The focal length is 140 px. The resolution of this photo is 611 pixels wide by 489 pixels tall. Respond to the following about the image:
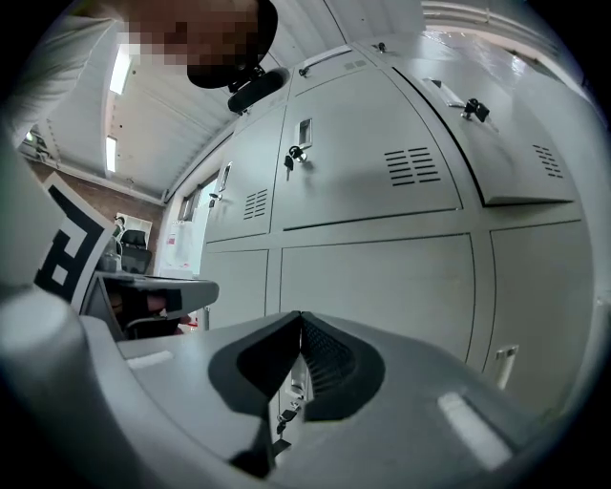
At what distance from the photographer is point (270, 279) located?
233 mm

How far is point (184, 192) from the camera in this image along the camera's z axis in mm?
2717

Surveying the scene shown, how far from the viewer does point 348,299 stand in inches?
6.55

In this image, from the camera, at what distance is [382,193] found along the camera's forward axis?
0.555ft

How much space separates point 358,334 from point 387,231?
0.423ft

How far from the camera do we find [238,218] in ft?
1.031

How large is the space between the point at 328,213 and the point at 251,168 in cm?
25.9

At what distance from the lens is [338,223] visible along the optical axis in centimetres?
19.5

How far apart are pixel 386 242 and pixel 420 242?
4.0 cm

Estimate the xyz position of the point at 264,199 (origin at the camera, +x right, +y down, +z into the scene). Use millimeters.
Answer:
(-81, -86, 279)

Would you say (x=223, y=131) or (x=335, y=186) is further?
(x=223, y=131)

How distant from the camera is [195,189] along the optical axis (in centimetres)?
265.7

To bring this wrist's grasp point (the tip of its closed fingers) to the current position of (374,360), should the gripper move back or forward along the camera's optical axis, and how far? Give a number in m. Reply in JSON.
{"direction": "back", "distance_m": 0.058}

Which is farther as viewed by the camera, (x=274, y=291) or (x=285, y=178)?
(x=285, y=178)

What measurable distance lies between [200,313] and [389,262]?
0.474 metres

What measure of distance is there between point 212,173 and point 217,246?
271.6cm

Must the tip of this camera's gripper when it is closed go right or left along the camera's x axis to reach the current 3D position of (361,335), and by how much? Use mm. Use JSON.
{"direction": "right", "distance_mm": 38}

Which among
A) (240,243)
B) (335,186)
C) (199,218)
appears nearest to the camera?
(335,186)

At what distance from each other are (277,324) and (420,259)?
0.520 feet

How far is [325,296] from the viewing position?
18.2 cm

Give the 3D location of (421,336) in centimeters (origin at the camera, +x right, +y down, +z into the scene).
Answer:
(12.9, 10.5, 11.6)

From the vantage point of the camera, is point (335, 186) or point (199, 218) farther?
point (199, 218)

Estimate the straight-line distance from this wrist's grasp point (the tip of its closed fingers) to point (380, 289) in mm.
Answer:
104

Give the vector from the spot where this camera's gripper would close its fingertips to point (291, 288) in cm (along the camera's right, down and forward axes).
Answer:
(-1.3, 1.8, 10.3)

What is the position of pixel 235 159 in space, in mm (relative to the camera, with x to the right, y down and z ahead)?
(-222, -260, 397)

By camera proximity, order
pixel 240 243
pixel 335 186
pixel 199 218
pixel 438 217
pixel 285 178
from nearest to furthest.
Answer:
pixel 438 217 < pixel 335 186 < pixel 285 178 < pixel 240 243 < pixel 199 218

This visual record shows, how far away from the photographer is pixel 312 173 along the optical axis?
23.1cm
